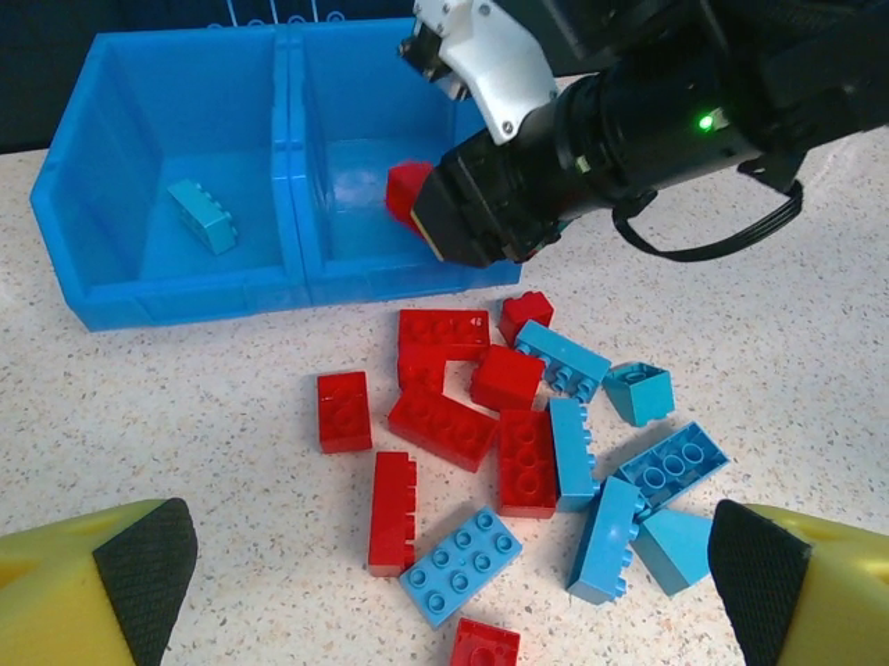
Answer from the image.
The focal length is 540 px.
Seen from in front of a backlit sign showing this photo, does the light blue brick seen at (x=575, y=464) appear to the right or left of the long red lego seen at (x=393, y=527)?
right
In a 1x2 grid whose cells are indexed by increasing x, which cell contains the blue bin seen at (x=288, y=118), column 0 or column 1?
column 0
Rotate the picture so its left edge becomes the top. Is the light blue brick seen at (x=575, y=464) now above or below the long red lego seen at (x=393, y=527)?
below
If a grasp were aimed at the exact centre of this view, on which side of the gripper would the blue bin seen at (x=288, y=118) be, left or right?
left
